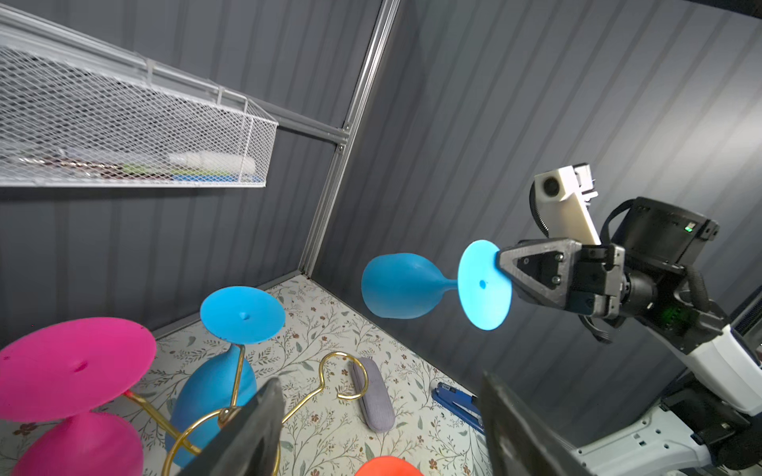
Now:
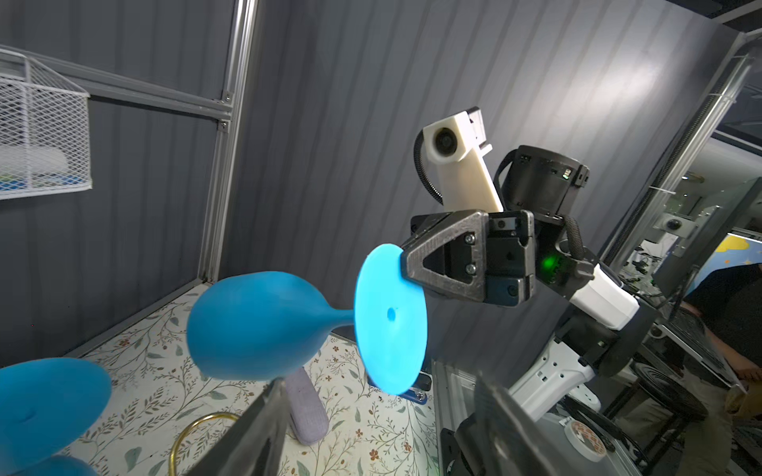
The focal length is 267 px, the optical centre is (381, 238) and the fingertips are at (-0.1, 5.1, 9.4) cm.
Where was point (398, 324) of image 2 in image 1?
[487, 292]
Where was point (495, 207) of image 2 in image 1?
[592, 241]
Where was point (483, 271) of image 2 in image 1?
[567, 284]
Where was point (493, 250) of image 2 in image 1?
[581, 272]
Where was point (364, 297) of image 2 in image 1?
[465, 270]
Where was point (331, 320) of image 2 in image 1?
[442, 285]
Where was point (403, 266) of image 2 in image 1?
[497, 259]
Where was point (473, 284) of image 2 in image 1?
[556, 291]
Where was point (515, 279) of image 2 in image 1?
[593, 294]
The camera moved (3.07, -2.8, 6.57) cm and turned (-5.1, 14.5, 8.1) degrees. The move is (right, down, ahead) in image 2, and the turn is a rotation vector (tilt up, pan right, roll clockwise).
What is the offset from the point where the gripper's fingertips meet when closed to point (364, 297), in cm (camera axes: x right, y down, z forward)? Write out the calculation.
Match in image 1: (465, 270)
Lens distortion: small
Without the rotation = (465, 270) rotated by (5.1, -14.5, -8.1) degrees = (397, 238)
Shift in y = 238 - 297 = -59 px
Pixels from centre = 238 - 238 = 0 px
Depth = (focal length * move down - pixels from centre * move ahead) / shift = (267 * (-2.8) - 0 * 6.57) / (-59) = (-747.6 - 0) / (-59) = -747.6 / (-59) = 12.7 cm
Right of the camera ~ -0.8 cm
Down from the camera ~ 2.6 cm
From the fingertips = (right, down, depth) - fingertips = (-0.8, 2.6, 12.7) - (-0.1, 5.1, 9.4) = (-0.7, -2.5, 3.3) cm
Would closing now pinch that exact spot? no
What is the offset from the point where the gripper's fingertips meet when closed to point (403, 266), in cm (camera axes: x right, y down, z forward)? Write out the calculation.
Match in image 1: (497, 259)
Lens distortion: small
Without the rotation = (497, 259) rotated by (5.1, -14.5, -8.1) degrees = (423, 224)
Shift in y = 224 - 266 = -42 px
Pixels from centre = 224 - 238 = -14 px
Depth = (focal length * move down - pixels from centre * move ahead) / shift = (267 * (-2.8) - (-14) * 6.57) / (-42) = (-747.6 - (-91.98)) / (-42) = -655.62 / (-42) = 15.6 cm
Right of the camera = (x - centre x) * depth / focal length = (403 - 381) * 15.6 / 267 = 1.3 cm
Down from the camera = (y - centre y) * depth / focal length = (266 - 238) * 15.6 / 267 = 1.6 cm
From the fingertips = (right, down, depth) - fingertips = (1.3, 1.6, 15.6) - (-0.1, 5.1, 9.4) = (1.4, -3.5, 6.2) cm
Would closing now pinch that exact spot? no
